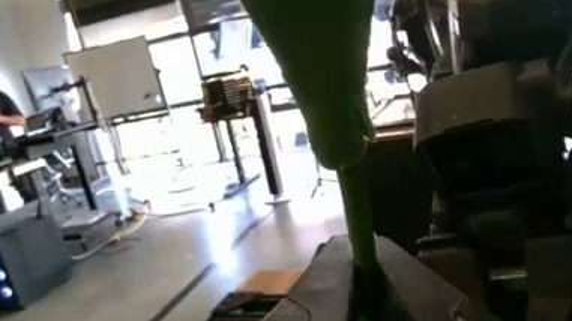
3D dist point (171, 11) to point (45, 138) (meters): 1.84
measured depth of point (11, 131) (meters): 3.63
distance camera to point (188, 96) (meters): 5.00
depth to point (362, 207) (meters): 0.09
camera-to-point (198, 294) distance (meters): 2.76
measured depth of point (143, 116) (meters): 4.99
point (171, 11) camera range (meters): 4.89
distance from point (143, 116) to point (362, 207) (meters): 5.13
